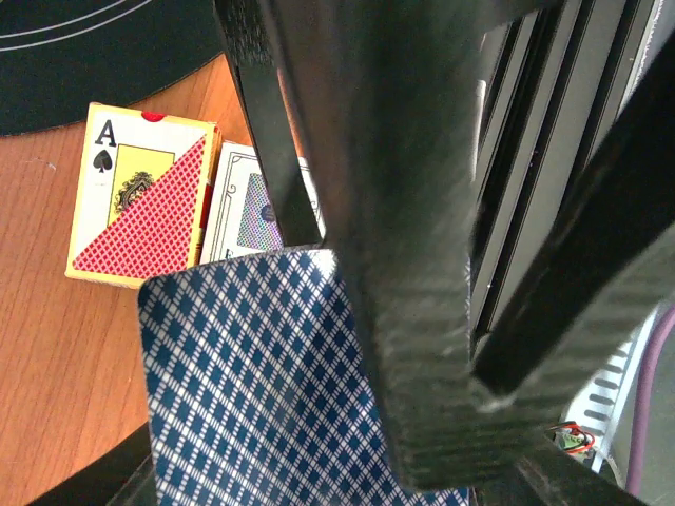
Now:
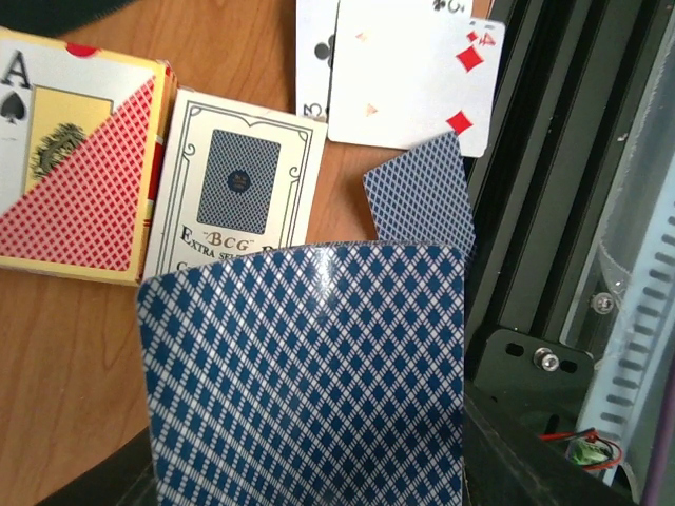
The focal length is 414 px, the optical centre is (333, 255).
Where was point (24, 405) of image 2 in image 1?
[100, 391]
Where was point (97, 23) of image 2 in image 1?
[162, 93]
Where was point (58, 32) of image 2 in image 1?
[133, 101]
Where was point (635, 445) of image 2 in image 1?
[617, 441]
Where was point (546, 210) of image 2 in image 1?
[528, 232]
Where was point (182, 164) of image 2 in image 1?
[226, 200]
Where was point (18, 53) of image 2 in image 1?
[108, 121]
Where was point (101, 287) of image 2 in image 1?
hidden
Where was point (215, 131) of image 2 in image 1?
[251, 174]
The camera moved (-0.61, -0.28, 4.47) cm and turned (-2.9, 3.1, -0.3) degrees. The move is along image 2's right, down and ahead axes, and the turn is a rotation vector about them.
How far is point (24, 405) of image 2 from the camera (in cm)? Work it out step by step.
Match in image 1: (100, 391)
Lens distortion: small
Corrected for the turn = (100, 391) rotated by (2.9, -3.1, 0.3) degrees = (73, 371)
Disparity in x = 73 - 24 = 49 px
Pixels from centre = 73 - 333 = -260 px
Depth = (focal length * move right - pixels from centre * move ahead) / disparity = (414 * (-0.61) - (-260) * 4.47) / 49 = (-252.54 - (-1162.2)) / 49 = 909.66 / 49 = 18.6 cm
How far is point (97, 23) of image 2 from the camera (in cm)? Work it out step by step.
Match in image 1: (162, 93)
Lens distortion: small
Corrected for the turn = (162, 93) rotated by (2.9, -3.1, 0.3) degrees = (132, 63)
Disparity in y = 63 - 23 = 40 px
Pixels from centre = 63 - 255 = -192 px
Depth = (focal length * move down - pixels from centre * move ahead) / disparity = (414 * (-0.28) - (-192) * 4.47) / 40 = (-115.92 - (-858.24)) / 40 = 742.32 / 40 = 18.6 cm
